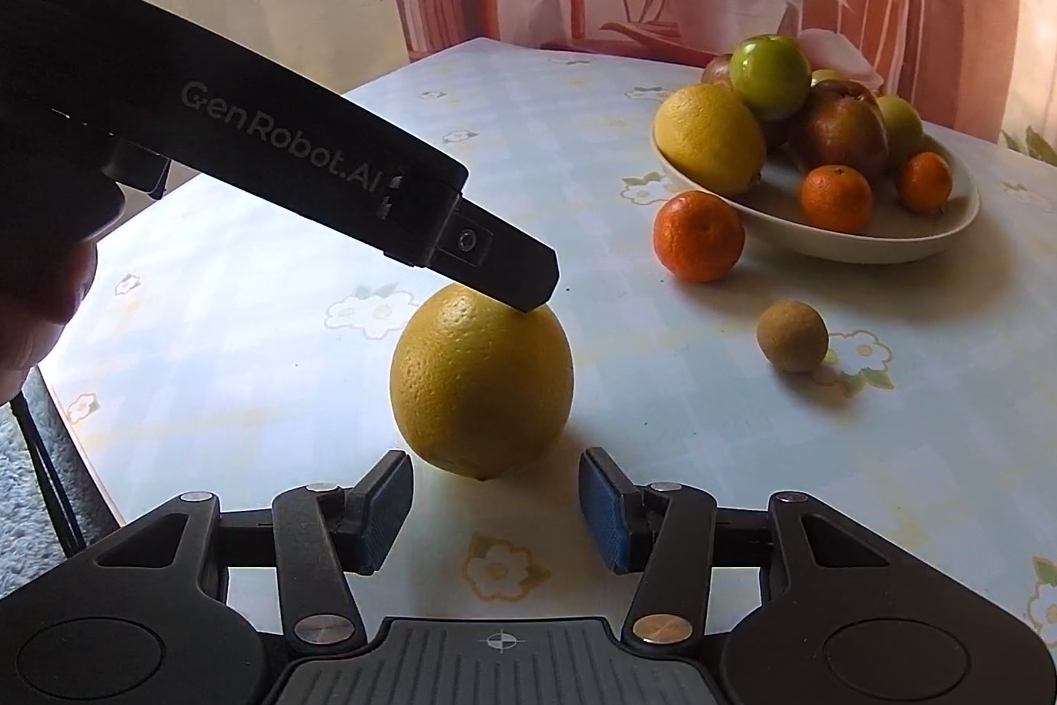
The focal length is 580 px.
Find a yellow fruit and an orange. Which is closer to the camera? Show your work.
Yellow fruit: at (480, 377), depth ≈ 13.2 cm
Orange: at (698, 230), depth ≈ 22.1 cm
Comparison: 13.2 < 22.1
Answer: yellow fruit
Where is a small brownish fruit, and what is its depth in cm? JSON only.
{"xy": [792, 334], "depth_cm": 18.1}
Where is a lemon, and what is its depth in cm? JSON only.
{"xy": [707, 129], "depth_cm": 25.3}
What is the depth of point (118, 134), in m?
0.07
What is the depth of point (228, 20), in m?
0.86
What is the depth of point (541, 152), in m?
0.36
